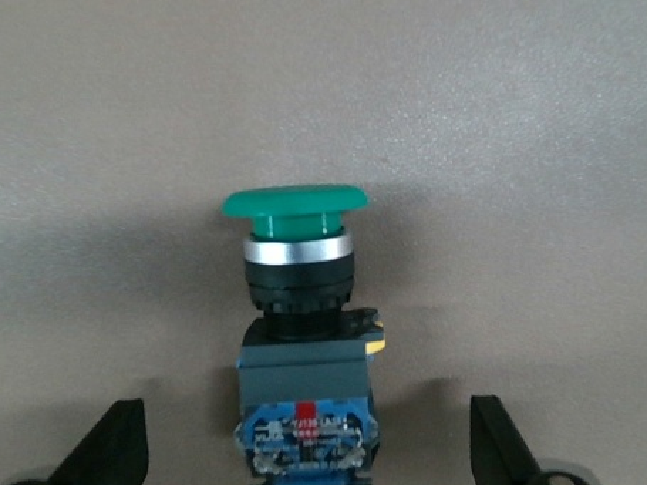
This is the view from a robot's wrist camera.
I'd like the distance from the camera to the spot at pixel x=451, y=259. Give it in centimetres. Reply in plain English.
The distance from the camera to the spot at pixel x=451, y=259 is 16 cm.
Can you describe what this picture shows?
A push-button switch with a green mushroom-shaped top and a blue lower section lies on a plain greyish-beige surface, with two black gripper fingers at the bottom edge of the view.
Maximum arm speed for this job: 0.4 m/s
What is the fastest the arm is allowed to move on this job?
The arm may move at up to 0.4 m/s.
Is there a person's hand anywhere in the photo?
No, there is no hand in view.
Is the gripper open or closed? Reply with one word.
Open
